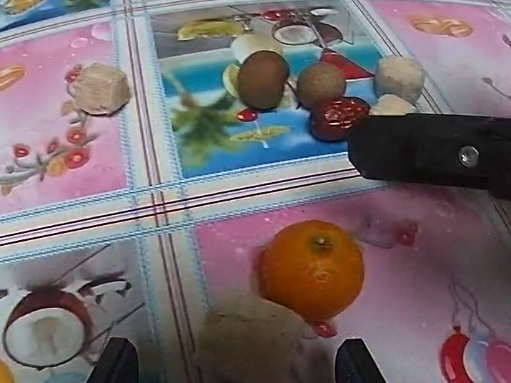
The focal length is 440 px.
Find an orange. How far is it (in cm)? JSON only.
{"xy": [311, 266], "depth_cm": 12.8}
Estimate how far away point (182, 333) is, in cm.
14.2
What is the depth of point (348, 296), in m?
0.131
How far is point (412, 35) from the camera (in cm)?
24.1
